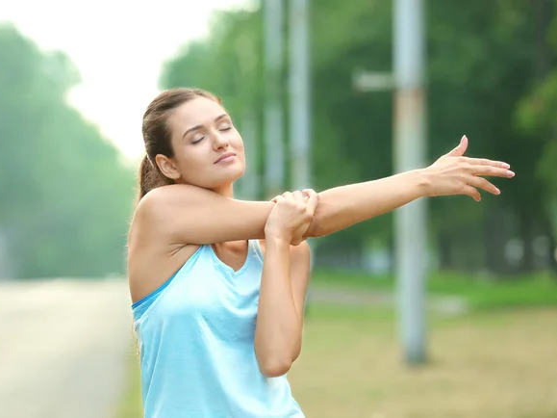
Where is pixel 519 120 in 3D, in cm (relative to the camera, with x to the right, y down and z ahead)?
(527, -192, 2744)

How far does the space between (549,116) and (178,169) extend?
23.5m

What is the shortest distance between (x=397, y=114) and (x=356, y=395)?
5.57m

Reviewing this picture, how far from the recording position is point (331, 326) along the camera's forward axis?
74.6 feet

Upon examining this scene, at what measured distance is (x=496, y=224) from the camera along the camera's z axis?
46.4 meters

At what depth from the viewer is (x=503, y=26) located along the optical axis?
34.1 metres

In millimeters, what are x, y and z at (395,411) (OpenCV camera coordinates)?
(1031, 1779, 11042)

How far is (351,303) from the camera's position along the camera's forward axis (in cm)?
3179

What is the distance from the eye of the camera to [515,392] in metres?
12.2

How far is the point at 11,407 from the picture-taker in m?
12.3

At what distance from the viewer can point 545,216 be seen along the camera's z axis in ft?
134

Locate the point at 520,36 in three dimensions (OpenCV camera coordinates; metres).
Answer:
(6.54, -4.66, 33.92)

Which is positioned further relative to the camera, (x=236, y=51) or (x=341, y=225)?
(x=236, y=51)

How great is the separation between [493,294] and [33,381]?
19.6m

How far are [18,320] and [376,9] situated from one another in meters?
13.3

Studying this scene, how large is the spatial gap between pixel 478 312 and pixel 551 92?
184 inches

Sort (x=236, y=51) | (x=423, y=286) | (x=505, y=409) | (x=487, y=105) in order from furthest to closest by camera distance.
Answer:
(x=236, y=51) → (x=487, y=105) → (x=423, y=286) → (x=505, y=409)

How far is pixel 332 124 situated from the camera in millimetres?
36161

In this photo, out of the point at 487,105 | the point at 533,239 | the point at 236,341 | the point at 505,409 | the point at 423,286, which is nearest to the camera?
the point at 236,341

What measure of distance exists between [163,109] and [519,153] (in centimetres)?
3413

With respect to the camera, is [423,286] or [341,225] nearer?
[341,225]

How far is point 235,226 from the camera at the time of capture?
292cm
